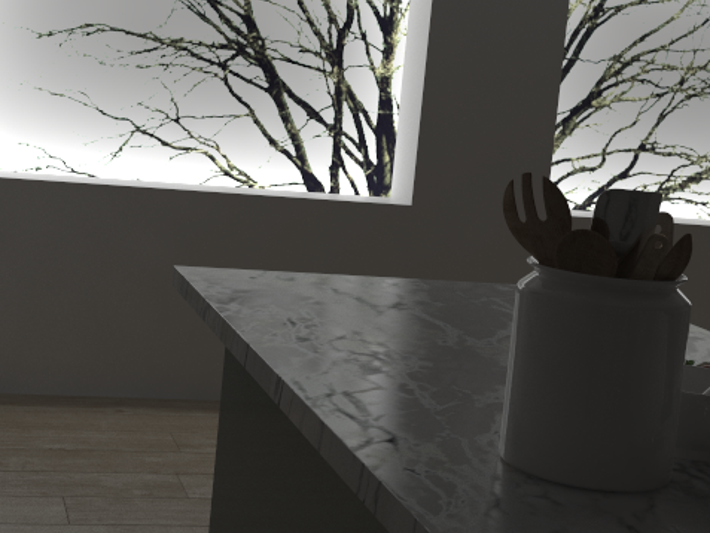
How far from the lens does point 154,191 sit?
4217mm

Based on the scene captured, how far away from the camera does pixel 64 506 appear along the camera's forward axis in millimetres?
3211

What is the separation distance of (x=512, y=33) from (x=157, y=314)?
1.53 metres

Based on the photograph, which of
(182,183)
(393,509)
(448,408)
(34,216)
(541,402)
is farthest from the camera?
(182,183)

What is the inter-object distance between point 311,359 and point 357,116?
10.2ft

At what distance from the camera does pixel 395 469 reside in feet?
4.33

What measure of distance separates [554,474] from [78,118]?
3.45m

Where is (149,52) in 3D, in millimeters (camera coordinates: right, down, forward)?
(-717, -746, 4540)

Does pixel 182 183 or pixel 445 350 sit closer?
pixel 445 350

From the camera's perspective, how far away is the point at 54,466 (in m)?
3.50

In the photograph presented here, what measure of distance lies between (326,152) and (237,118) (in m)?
0.36

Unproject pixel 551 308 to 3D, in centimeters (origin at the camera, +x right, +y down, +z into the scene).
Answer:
(19, 4, 132)

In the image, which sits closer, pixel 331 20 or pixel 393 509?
pixel 393 509

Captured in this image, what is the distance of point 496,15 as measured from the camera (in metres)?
4.46

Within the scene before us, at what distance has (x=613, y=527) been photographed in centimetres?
122

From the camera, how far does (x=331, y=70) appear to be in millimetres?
4744

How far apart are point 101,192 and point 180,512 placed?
1291 millimetres

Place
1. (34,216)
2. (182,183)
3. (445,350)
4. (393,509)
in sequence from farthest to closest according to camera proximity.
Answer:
(182,183), (34,216), (445,350), (393,509)

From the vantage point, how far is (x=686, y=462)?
4.82 ft

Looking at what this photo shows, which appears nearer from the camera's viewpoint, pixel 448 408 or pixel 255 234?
pixel 448 408

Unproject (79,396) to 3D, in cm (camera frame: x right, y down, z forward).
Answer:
(-89, 42, 423)

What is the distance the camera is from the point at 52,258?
13.6 ft

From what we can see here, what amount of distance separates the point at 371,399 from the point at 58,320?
9.13 ft
